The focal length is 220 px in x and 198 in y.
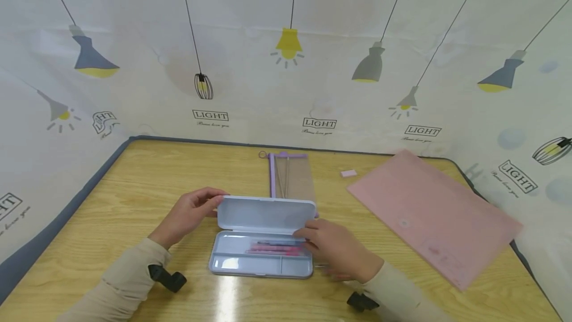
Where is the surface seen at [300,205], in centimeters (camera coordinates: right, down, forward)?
(3.0, 10.0, 45.7)

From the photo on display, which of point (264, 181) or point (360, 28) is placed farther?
point (264, 181)

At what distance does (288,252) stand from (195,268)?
18.4cm

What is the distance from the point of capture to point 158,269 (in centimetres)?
35.2

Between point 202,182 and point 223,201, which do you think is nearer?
point 223,201

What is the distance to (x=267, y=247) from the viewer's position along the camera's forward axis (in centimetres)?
46.2

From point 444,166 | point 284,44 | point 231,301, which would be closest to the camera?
point 231,301

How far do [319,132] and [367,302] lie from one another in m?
0.44

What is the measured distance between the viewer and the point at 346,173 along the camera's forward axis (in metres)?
0.63

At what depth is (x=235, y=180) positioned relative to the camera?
59.0 cm

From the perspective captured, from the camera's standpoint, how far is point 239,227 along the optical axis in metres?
0.48

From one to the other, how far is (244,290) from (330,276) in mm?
166

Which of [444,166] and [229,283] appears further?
[444,166]

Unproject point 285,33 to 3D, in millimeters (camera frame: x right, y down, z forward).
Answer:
(1, -277, 437)

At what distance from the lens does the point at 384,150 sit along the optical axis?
678 millimetres

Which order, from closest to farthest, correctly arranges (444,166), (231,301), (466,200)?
(231,301)
(466,200)
(444,166)

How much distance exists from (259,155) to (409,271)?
467mm

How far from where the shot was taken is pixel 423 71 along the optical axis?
19.90 inches

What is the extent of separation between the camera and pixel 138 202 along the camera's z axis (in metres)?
0.53

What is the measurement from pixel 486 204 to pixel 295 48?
0.60 metres

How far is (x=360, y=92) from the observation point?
0.55 metres

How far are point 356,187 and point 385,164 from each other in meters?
0.13

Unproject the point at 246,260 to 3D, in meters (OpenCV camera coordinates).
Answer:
(-0.077, 0.216, 0.440)
